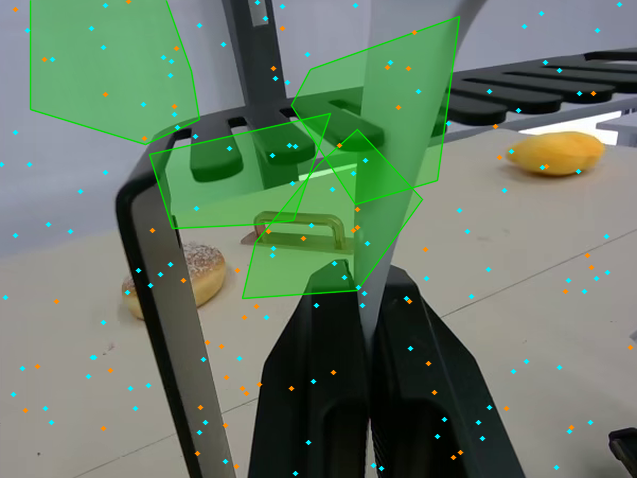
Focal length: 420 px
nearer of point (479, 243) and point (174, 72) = point (479, 243)
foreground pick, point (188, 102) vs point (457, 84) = point (457, 84)
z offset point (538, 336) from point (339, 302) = 197 millimeters
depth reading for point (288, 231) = 462 millimeters
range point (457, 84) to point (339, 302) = 53 millimeters
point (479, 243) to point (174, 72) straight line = 578 millimeters
